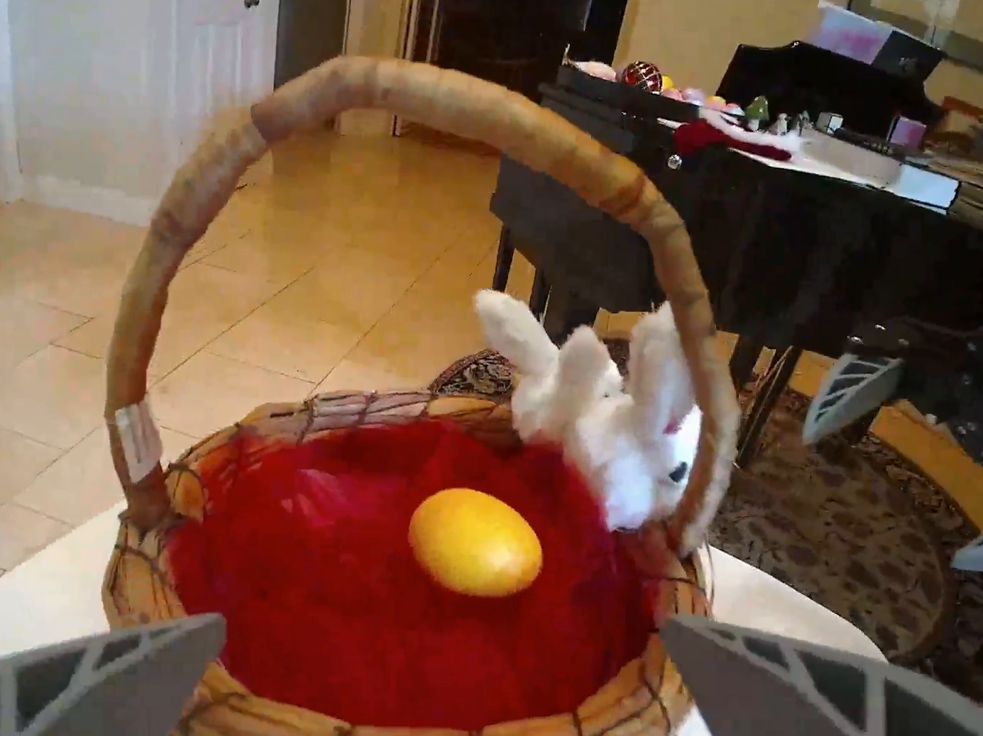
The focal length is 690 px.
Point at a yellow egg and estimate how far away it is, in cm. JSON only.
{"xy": [475, 542], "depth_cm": 25.9}
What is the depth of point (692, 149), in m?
1.004
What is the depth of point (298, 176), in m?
3.793
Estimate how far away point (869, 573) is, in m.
1.723
